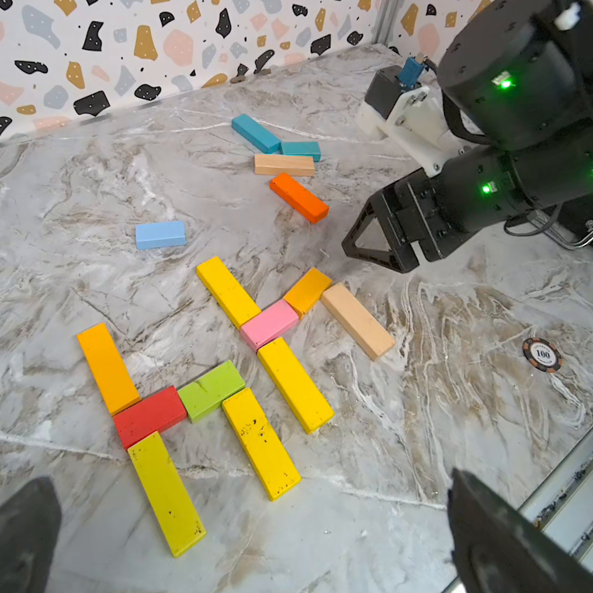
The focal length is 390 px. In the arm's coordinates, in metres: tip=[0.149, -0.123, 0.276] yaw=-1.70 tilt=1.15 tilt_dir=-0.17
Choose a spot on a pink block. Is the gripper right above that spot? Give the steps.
Pink block: at (267, 326)
Going straight down, the gripper lands at: (221, 573)
Offset right in the picture ≈ 0.038 m
Offset up in the picture ≈ 0.198 m
Picture right, in the arm's axes = (cos(yaw), sin(yaw)) = (cos(-1.70), sin(-1.70)) = (-0.129, -0.992)
Picture up, in the arm's axes = (-sin(yaw), cos(yaw)) = (0.992, -0.129)
Move = offset right · picture right + offset up · picture up = 0.038 · (-0.129, -0.992) + 0.198 · (0.992, -0.129) = (0.192, -0.063) m
Goal = tip + move = (0.149, -0.123) + (0.192, -0.063) = (0.341, -0.186) m
Length of the move = √(0.192² + (-0.063)²) = 0.202 m
Lined up (within 0.02 m)? 0.202 ≥ 0.02, so no
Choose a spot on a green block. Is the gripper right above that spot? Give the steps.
Green block: at (201, 395)
Going straight down, the gripper lands at: (221, 573)
Offset right in the picture ≈ -0.026 m
Offset up in the picture ≈ 0.127 m
Picture right, in the arm's axes = (cos(yaw), sin(yaw)) = (cos(-1.70), sin(-1.70)) = (-0.129, -0.992)
Picture up, in the arm's axes = (-sin(yaw), cos(yaw)) = (0.992, -0.129)
Move = offset right · picture right + offset up · picture up = -0.026 · (-0.129, -0.992) + 0.127 · (0.992, -0.129) = (0.129, 0.009) m
Goal = tip + move = (0.149, -0.123) + (0.129, 0.009) = (0.278, -0.114) m
Length of the move = √(0.129² + 0.009²) = 0.129 m
Lined up (within 0.02 m)? 0.129 ≥ 0.02, so no
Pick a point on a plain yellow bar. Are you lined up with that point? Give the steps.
Plain yellow bar: at (311, 407)
Going straight down, the gripper lands at: (221, 573)
Offset right in the picture ≈ 0.077 m
Offset up in the picture ≈ 0.118 m
Picture right, in the arm's axes = (cos(yaw), sin(yaw)) = (cos(-1.70), sin(-1.70)) = (-0.129, -0.992)
Picture up, in the arm's axes = (-sin(yaw), cos(yaw)) = (0.992, -0.129)
Move = offset right · picture right + offset up · picture up = 0.077 · (-0.129, -0.992) + 0.118 · (0.992, -0.129) = (0.107, -0.092) m
Goal = tip + move = (0.149, -0.123) + (0.107, -0.092) = (0.256, -0.215) m
Length of the move = √(0.107² + (-0.092)²) = 0.141 m
Lined up (within 0.02 m)? 0.141 ≥ 0.02, so no
